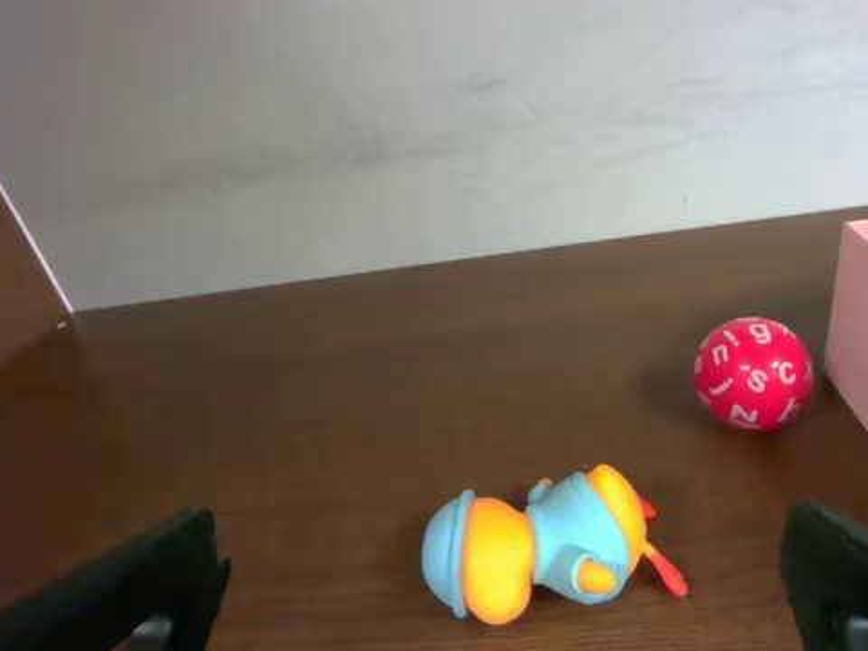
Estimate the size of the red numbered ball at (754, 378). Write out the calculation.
True size: about 6.3 cm
Edge pixels: (754, 317), (754, 429)
Size in the image = 429 - 317 = 112 px
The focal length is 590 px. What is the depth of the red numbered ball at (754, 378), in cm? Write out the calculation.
Depth = focal length * true size / size in the image = 590 * 6.3 / 112 = 33.2 cm
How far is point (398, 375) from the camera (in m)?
0.456
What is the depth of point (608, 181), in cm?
59.2
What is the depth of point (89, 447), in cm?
43.7
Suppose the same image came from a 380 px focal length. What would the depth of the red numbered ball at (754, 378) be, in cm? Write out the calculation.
Depth = focal length * true size / size in the image = 380 * 6.3 / 112 = 21.4 cm
